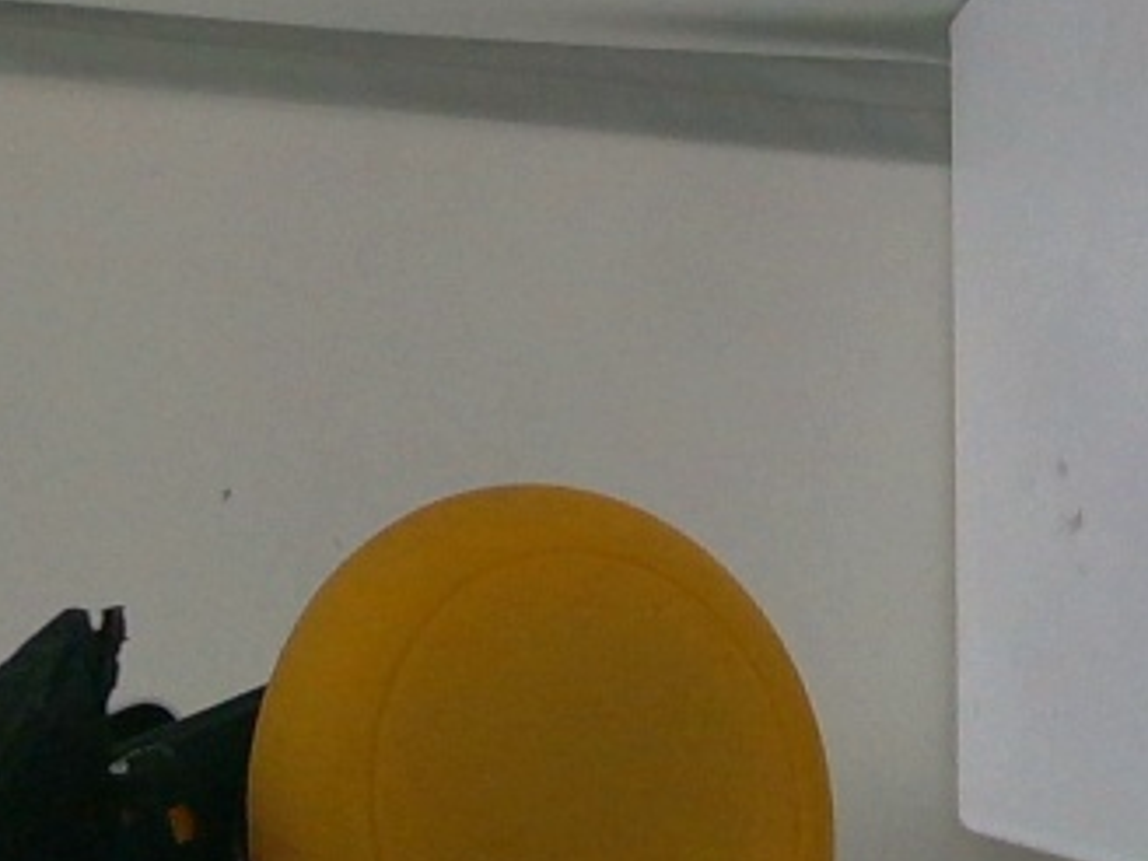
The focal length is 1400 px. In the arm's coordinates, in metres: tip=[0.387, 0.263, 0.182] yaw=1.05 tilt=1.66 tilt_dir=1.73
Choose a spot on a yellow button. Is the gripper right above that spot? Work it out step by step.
Yellow button: pixel (540, 796)
Spot straight below the gripper: right of the image
Gap right in the image ≈ -0.013 m
Gap up in the image ≈ -0.016 m
Image right, in the arm's axes = (cos(yaw), sin(yaw)) = (cos(1.05), sin(1.05)) = (0.498, 0.867)
Image up, in the arm's axes = (-sin(yaw), cos(yaw)) = (-0.867, 0.498)
Move = gap right × image right + gap up × image up = -0.013 × (0.498, 0.867) + (-0.016) × (-0.867, 0.498) = (0.007, -0.019) m
Target = tip + move = (0.387, 0.263) + (0.007, -0.019) = (0.394, 0.244) m
Length of the move = √(0.007² + (-0.019)²) = 0.02025 m
Lined up (within 0.02 m)? 0.02025 ≥ 0.02, so no
